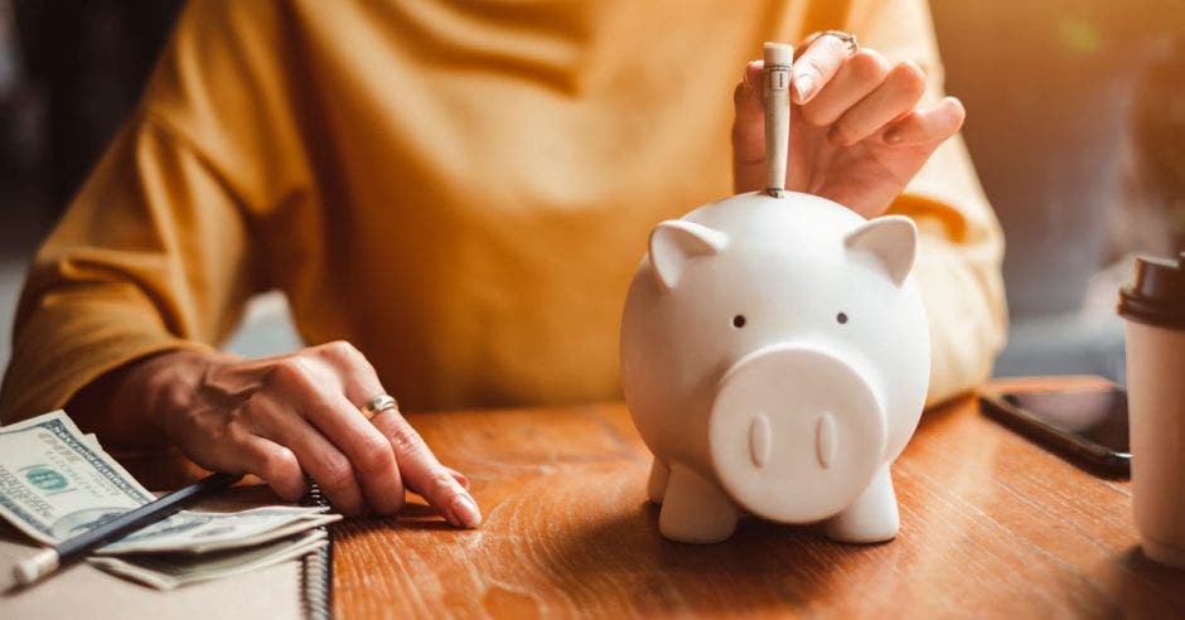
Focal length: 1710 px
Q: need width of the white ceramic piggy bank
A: 12.7 cm
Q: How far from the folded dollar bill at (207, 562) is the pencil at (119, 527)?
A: 4.9 cm
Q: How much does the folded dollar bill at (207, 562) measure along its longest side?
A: 9.2 cm
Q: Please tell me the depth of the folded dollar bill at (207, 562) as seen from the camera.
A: 67.0 cm
